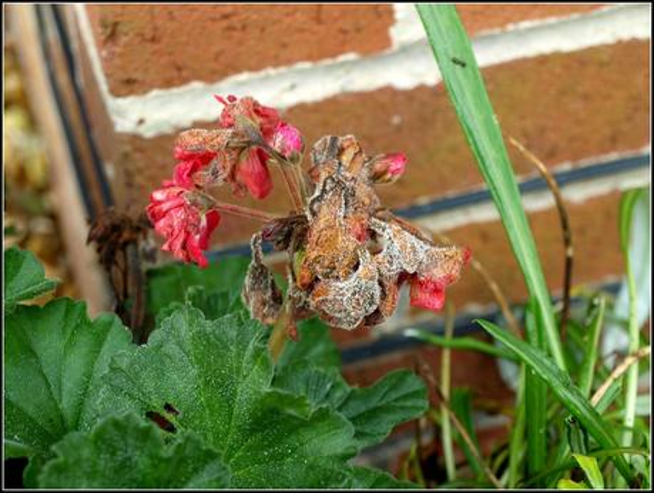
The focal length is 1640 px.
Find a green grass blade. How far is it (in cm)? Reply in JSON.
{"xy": [488, 153], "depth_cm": 51.4}
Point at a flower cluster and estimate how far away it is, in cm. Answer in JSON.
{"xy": [318, 227], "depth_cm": 44.8}
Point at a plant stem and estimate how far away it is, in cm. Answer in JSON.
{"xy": [634, 338], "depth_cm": 58.5}
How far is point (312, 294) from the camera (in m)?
0.454
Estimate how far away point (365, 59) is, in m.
0.623
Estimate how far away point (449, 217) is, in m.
0.674
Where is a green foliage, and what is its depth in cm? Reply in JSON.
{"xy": [563, 392], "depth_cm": 48.5}
